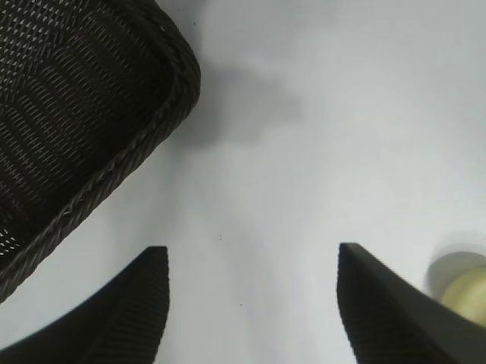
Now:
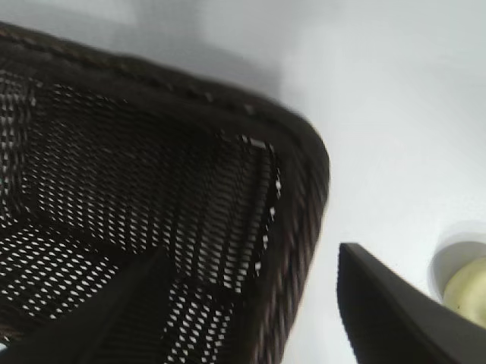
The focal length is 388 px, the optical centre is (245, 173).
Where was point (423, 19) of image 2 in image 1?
[419, 43]
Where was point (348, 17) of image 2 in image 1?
[350, 41]
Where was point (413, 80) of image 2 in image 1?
[410, 99]
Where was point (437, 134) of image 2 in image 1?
[432, 149]
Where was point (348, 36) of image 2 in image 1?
[350, 58]
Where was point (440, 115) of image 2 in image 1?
[436, 132]
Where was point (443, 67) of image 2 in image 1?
[438, 87]
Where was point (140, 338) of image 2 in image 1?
on the gripper
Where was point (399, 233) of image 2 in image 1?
[398, 241]
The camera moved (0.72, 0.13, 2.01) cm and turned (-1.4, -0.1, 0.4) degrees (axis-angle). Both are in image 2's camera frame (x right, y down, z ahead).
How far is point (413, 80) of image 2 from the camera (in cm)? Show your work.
Same point in image 1: (410, 99)
Lens distortion: small
With the camera's turn undone = (410, 99) rotated by (1.4, 0.1, -0.4) degrees = (411, 88)
Parallax in y = 88 - 80 = 8 px, too small to triangulate
Depth by eye ≈ 27.1 cm
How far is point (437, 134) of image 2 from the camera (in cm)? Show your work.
Same point in image 1: (432, 149)
Lens distortion: small
With the camera's turn undone = (432, 149) rotated by (1.4, 0.1, -0.4) degrees = (433, 138)
Parallax in x = 433 - 437 = -4 px, too small to triangulate
Depth by eye ≈ 27.0 cm
